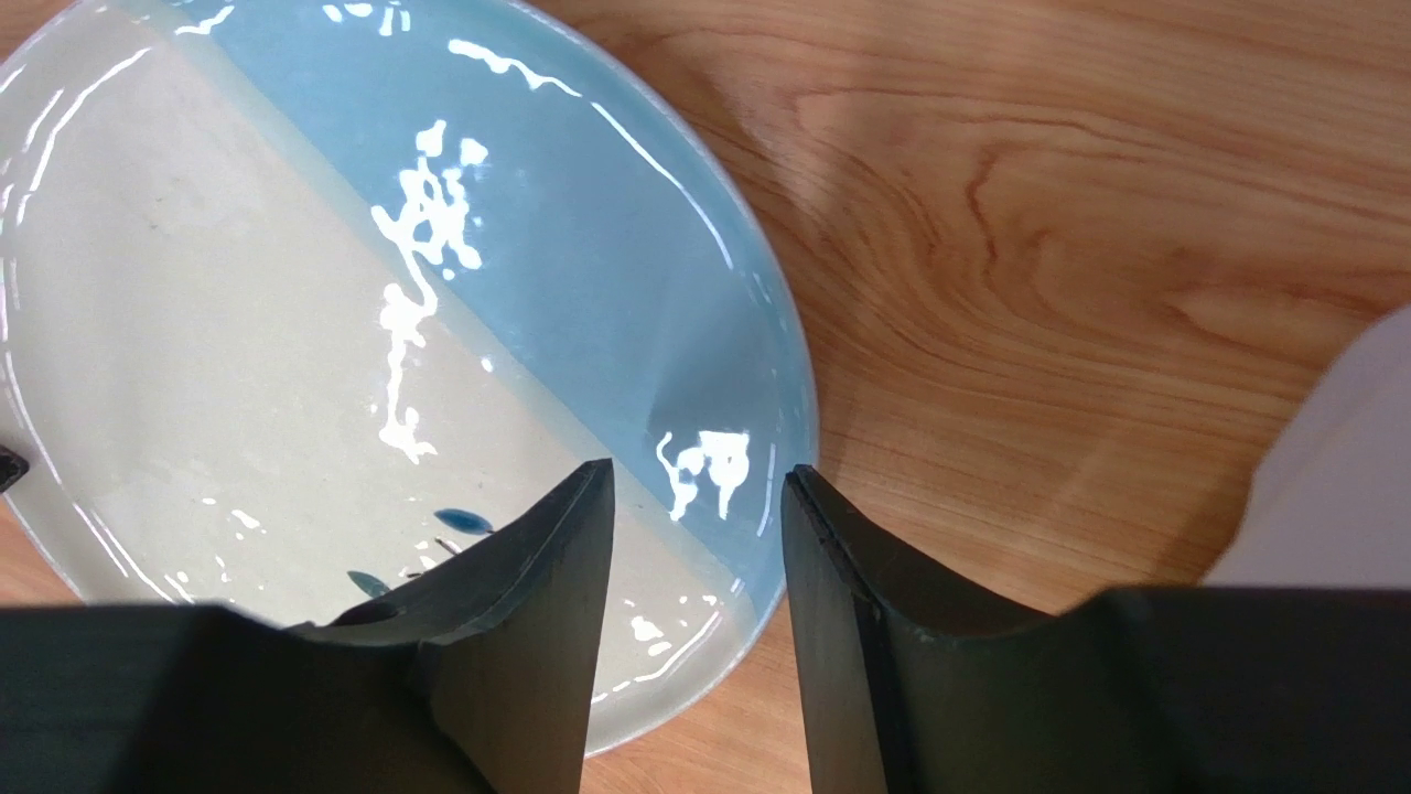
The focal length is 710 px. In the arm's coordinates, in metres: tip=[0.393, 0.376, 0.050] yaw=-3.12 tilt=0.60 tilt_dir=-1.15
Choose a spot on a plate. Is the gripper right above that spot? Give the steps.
Plate: at (394, 282)
Where the gripper would land: (715, 442)
Offset right in the image ≈ -0.079 m
Offset up in the image ≈ 0.036 m
Image right, in the arm's axes = (cos(yaw), sin(yaw)) = (cos(-3.12), sin(-3.12)) = (-1.000, -0.022)
Image up, in the arm's axes = (-sin(yaw), cos(yaw)) = (0.022, -1.000)
Move = offset right × image right + offset up × image up = -0.079 × (-1.000, -0.022) + 0.036 × (0.022, -1.000) = (0.080, -0.034) m
Target = tip + move = (0.393, 0.376) + (0.080, -0.034) = (0.473, 0.342) m
Distance to move = √(0.080² + (-0.034)²) = 0.087 m
Lined up (within 0.02 m)? 0.087 ≥ 0.02, so no
